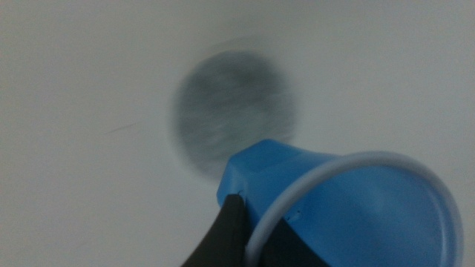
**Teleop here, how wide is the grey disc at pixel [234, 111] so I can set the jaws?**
3 inches

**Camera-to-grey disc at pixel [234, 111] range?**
9 inches

